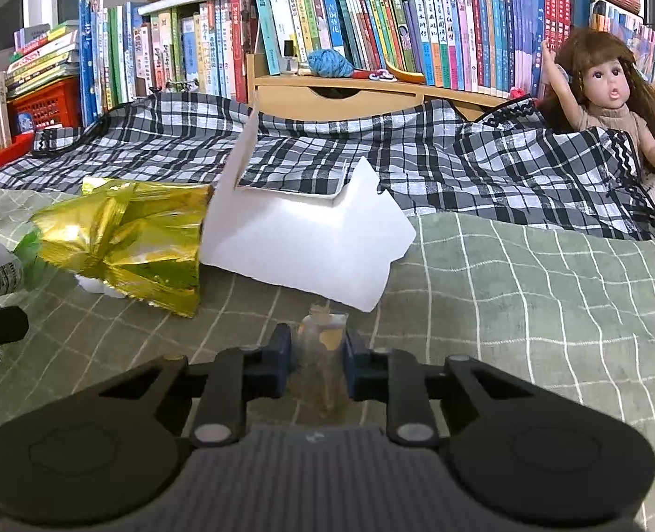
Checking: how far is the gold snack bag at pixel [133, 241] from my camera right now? 17 cm
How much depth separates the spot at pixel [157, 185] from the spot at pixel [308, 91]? 26 cm
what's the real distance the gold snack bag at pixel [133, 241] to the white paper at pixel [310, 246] 11 cm
